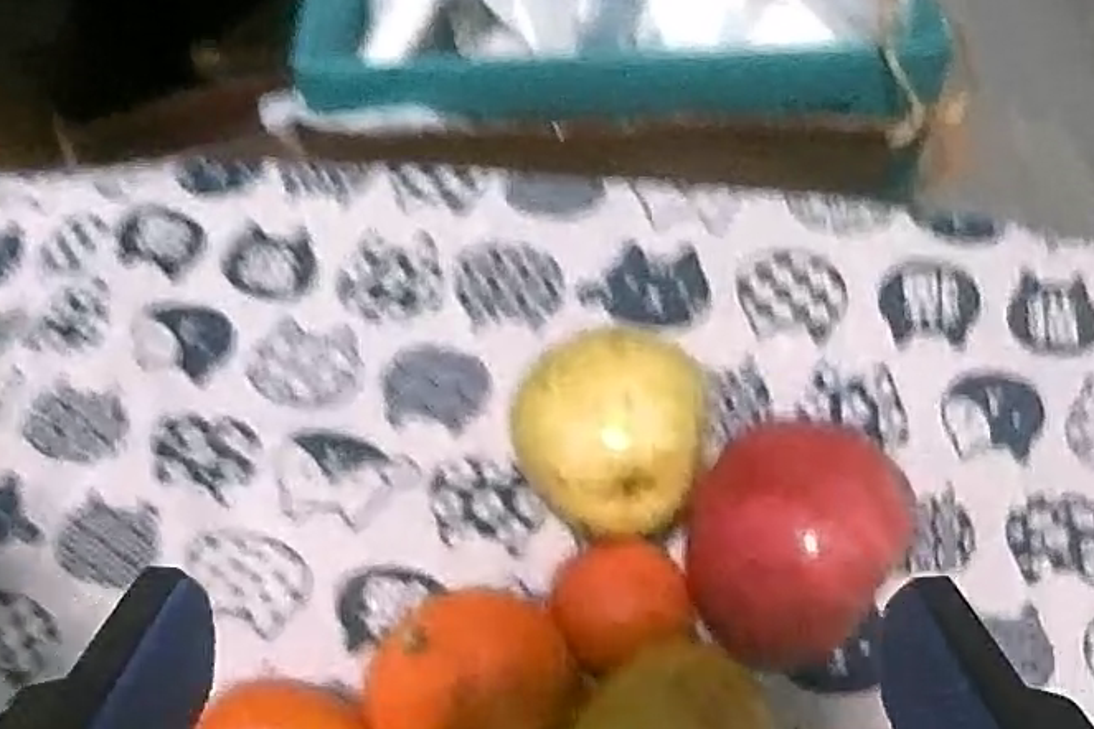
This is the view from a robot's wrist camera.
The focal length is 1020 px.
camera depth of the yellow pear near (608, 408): 12 in.
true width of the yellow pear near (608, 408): 2 in.
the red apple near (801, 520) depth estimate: 11 in.
